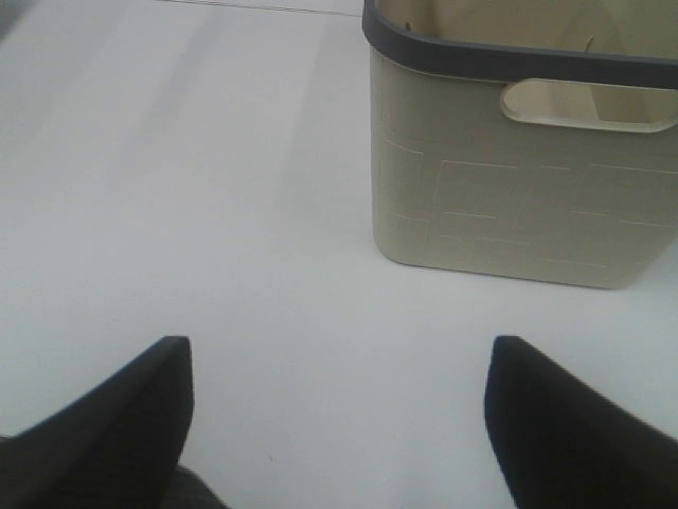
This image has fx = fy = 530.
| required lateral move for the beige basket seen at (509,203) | Right |
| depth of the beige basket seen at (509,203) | 34.9 centimeters |
